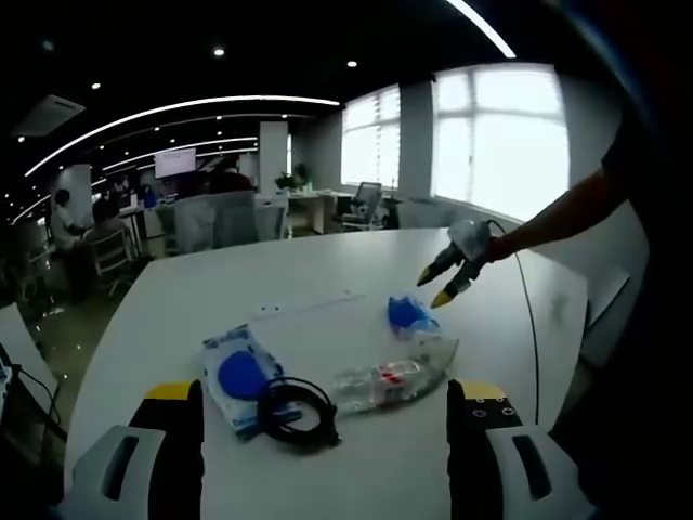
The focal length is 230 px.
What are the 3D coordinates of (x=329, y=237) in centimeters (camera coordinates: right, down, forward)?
(-3.8, -15.6, 100.7)

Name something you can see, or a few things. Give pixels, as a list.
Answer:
- cable [293,408]

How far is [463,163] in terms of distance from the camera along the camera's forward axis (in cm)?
200.8

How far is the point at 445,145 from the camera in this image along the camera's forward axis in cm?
216.8

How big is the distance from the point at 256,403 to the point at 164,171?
5.51 m

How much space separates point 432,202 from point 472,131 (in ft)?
3.28

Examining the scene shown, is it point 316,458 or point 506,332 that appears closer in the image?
point 316,458

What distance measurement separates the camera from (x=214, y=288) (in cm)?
62.3

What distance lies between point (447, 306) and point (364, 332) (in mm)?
233

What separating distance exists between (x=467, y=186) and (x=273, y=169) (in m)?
4.32

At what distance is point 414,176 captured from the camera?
8.778ft

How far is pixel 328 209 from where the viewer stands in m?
3.63

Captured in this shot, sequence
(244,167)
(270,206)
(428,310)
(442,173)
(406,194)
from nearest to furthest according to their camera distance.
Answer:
(428,310)
(270,206)
(442,173)
(406,194)
(244,167)

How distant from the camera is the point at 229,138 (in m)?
4.57

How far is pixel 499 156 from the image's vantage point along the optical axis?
1593mm

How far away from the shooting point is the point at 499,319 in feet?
1.50

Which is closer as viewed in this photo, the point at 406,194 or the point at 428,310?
the point at 428,310

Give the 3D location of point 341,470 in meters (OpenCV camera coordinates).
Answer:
(0.004, 0.249, 0.210)
